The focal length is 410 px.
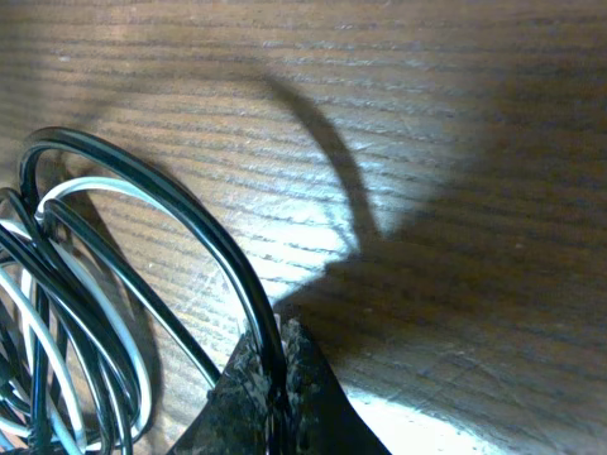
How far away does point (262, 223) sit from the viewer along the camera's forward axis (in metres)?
0.092

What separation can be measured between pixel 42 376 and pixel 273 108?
117 mm

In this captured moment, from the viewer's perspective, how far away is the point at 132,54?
0.095 meters

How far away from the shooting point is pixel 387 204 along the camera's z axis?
80 millimetres

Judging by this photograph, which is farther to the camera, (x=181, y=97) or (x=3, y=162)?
(x=3, y=162)

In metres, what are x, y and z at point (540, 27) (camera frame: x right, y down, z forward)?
(0.035, -0.030, 0.064)

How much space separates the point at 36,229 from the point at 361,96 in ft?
0.326

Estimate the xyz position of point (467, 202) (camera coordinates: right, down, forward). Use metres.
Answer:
(0.028, -0.004, 0.074)

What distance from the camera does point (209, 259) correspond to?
101mm

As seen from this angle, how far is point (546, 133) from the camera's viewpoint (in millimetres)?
67

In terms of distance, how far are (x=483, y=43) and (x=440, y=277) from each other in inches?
1.60

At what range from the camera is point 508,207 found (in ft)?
0.236

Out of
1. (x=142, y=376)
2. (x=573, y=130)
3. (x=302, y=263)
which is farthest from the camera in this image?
(x=142, y=376)

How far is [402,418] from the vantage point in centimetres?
9.0

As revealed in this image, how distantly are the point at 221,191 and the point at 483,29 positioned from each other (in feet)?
0.195

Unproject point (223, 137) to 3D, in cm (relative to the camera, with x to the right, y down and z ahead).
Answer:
(-1.8, -2.0, 9.0)

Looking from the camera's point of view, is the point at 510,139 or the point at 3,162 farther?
the point at 3,162

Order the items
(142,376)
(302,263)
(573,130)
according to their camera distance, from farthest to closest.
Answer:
(142,376) > (302,263) > (573,130)

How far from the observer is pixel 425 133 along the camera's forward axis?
74 millimetres

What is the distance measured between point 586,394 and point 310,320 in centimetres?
5.1

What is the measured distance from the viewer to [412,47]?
0.234 ft
